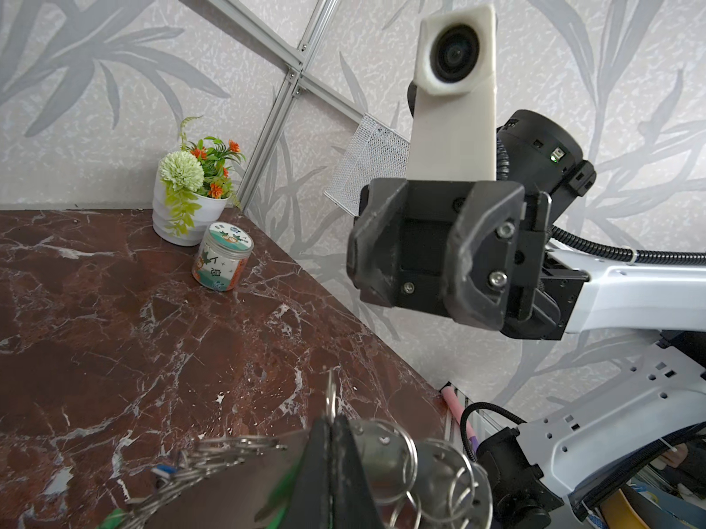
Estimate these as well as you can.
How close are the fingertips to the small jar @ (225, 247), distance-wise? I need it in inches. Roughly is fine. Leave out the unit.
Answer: 17
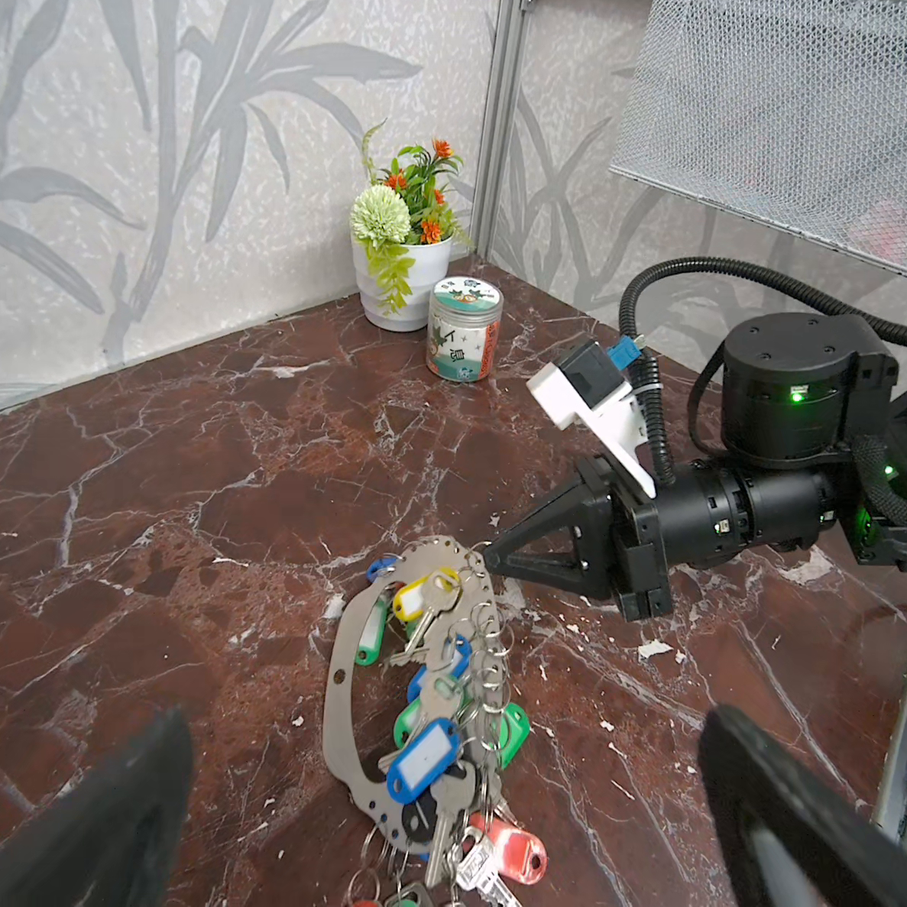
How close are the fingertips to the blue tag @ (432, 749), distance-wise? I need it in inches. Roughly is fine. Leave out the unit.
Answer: 8
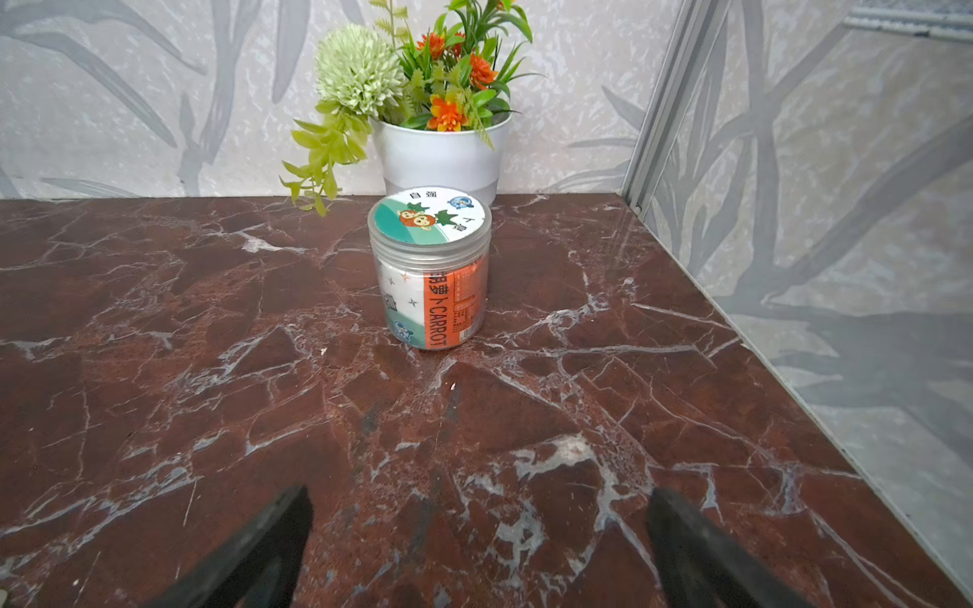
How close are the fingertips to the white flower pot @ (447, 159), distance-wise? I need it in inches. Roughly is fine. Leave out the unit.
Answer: 10
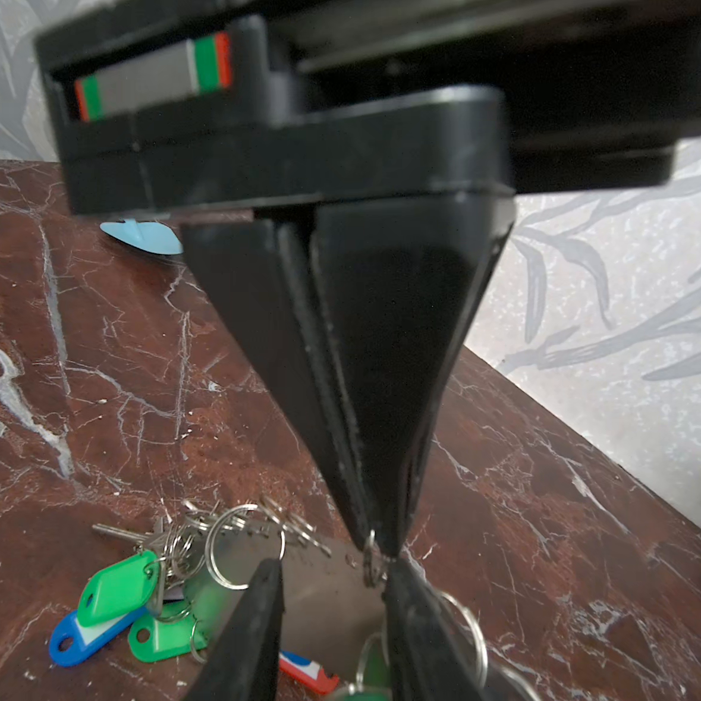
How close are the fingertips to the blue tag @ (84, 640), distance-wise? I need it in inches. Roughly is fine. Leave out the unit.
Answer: 6
